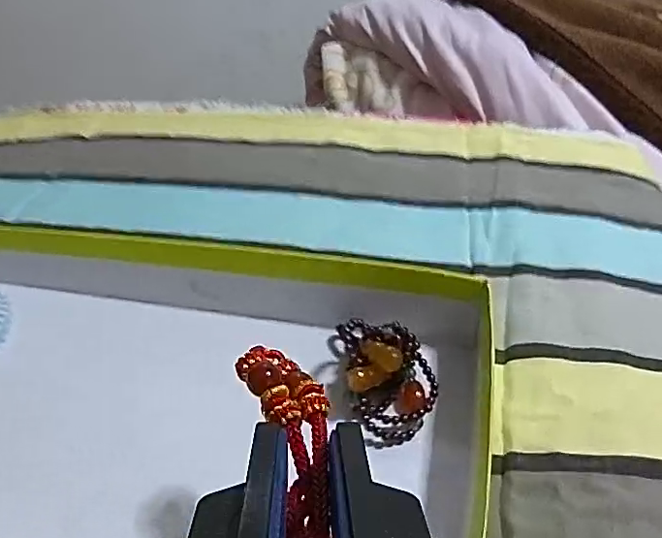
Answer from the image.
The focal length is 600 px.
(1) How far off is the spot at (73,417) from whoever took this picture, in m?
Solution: Around 0.211m
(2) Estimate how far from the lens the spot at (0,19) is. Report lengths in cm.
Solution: Around 106.6cm
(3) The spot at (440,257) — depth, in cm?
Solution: Around 28.3cm
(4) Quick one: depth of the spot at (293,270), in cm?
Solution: Around 23.7cm
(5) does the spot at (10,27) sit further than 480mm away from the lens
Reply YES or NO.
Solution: YES
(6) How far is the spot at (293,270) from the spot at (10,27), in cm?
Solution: Around 120.7cm
